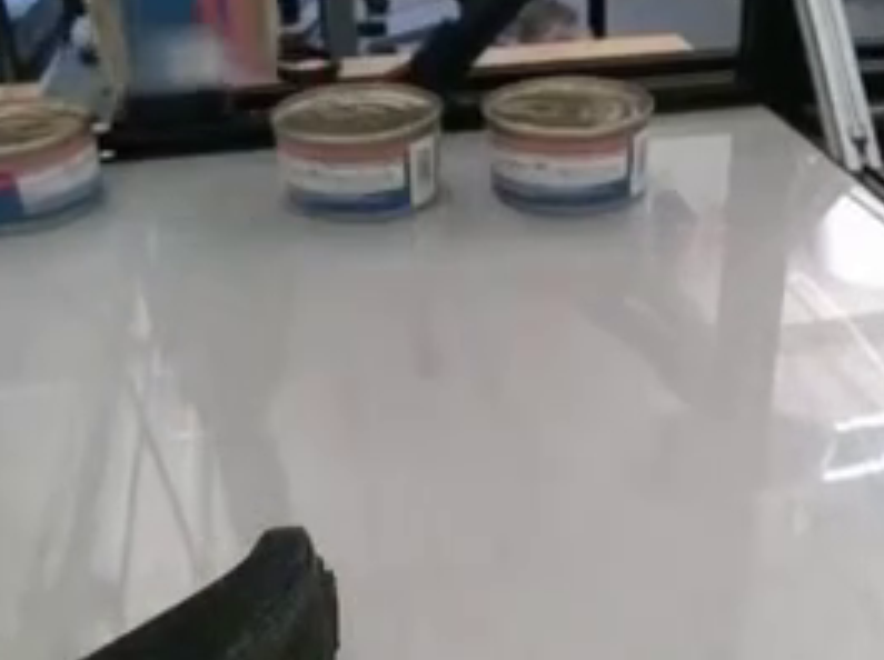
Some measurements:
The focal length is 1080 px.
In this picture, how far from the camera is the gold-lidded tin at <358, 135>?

The gold-lidded tin at <358, 135> lies at roughly 51.2 centimetres from the camera.

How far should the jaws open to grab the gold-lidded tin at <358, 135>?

The real-world width of the gold-lidded tin at <358, 135> is close to 7.7 centimetres.

